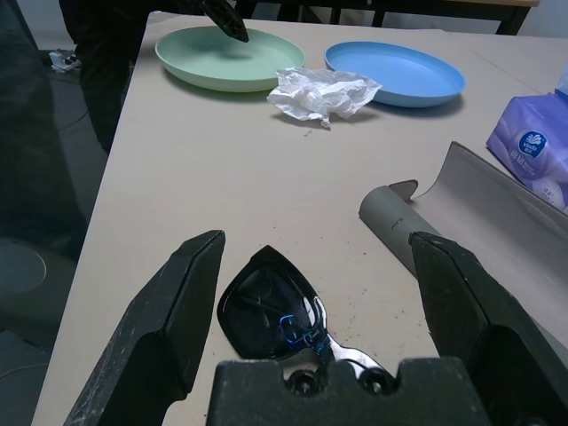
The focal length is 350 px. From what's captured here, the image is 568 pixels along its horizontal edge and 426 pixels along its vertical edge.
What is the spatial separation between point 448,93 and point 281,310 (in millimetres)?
404

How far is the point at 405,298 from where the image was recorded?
0.221 meters

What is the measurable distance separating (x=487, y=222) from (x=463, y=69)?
0.415m

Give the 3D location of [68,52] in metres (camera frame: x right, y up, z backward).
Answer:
(-1.221, 0.915, -2.003)

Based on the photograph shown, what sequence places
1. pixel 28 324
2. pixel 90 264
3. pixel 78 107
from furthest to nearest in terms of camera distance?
pixel 78 107, pixel 28 324, pixel 90 264

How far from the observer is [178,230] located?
0.784 feet

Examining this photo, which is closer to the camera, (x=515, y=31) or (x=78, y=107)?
(x=515, y=31)

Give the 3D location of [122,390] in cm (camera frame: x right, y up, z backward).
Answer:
(-3.0, -3.4, -6.6)

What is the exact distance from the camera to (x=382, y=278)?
0.231 metres

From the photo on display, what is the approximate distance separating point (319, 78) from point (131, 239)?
258mm

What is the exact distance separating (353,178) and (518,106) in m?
0.186

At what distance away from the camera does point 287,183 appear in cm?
29.2

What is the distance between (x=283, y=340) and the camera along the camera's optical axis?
0.179 metres

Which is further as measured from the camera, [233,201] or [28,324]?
[28,324]

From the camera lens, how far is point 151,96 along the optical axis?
0.373 metres

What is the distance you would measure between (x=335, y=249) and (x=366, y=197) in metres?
0.049

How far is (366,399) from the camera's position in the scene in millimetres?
54

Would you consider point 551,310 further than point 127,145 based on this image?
No

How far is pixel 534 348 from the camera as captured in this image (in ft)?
0.227

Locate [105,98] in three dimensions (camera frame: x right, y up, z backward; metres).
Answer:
(-0.550, 0.356, -1.093)

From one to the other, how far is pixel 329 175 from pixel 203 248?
0.717 ft

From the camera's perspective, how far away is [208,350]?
0.182 meters

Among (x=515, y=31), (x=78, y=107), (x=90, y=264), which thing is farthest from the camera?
(x=78, y=107)
